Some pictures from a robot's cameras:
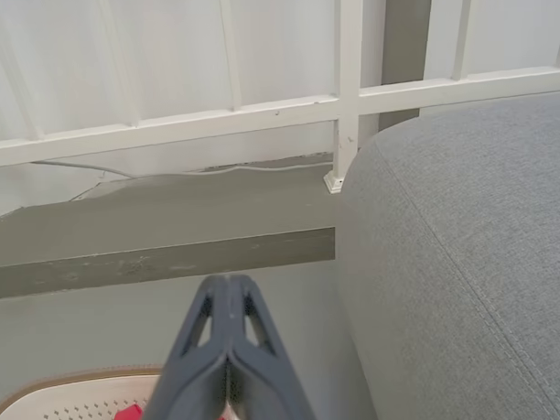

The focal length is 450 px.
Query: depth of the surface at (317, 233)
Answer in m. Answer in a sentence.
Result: The camera sees the surface at (317, 233) at a depth of 0.832 m.
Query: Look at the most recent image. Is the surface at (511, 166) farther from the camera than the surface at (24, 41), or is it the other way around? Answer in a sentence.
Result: In terms of distance to the camera, between the surface at (511, 166) and the surface at (24, 41) the larger belongs to the surface at (24, 41).
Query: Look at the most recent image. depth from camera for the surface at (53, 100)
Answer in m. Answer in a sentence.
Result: From where the picture was taken, the surface at (53, 100) is about 0.980 m away.
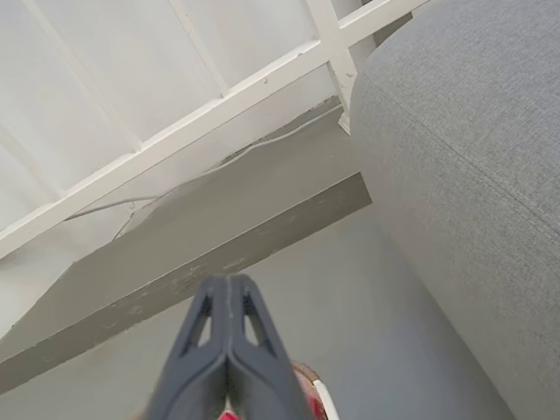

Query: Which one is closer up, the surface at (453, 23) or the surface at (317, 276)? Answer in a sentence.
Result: The nearer to the camera, of the surface at (453, 23) and the surface at (317, 276), is the surface at (453, 23).
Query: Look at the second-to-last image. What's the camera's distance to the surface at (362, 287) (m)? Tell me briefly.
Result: The surface at (362, 287) is at a depth of 0.470 m.
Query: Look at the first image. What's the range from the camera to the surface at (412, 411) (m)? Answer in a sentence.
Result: The distance between the lens and the surface at (412, 411) is 0.341 m.
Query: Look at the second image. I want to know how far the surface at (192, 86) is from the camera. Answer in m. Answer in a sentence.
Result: The surface at (192, 86) appears at a camera distance of 1.015 m.
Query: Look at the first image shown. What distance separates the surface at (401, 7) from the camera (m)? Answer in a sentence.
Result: In camera coordinates, the surface at (401, 7) has a depth of 1.003 m.
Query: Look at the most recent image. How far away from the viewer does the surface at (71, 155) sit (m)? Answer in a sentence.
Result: The camera is separated from the surface at (71, 155) by 1.039 m.
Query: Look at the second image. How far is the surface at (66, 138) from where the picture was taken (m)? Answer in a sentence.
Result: The camera is separated from the surface at (66, 138) by 1.015 m.
